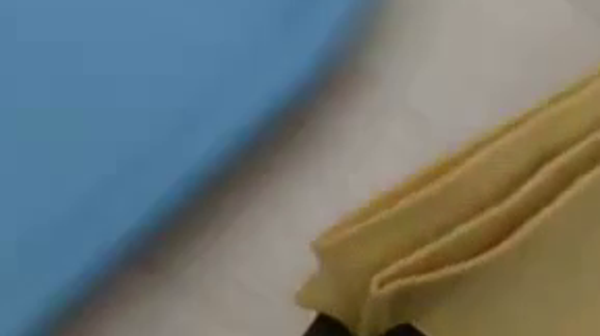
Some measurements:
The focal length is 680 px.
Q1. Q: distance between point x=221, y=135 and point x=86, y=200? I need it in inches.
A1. Approximately 1.5 inches

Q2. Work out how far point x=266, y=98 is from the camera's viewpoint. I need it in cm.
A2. Approximately 15.5 centimetres

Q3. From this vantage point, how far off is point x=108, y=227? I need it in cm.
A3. Approximately 15.9 centimetres

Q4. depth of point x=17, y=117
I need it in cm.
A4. Approximately 17.4 centimetres

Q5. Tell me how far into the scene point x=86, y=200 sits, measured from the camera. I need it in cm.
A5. Approximately 16.3 centimetres

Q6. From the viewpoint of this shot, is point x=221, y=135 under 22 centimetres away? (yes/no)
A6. Yes

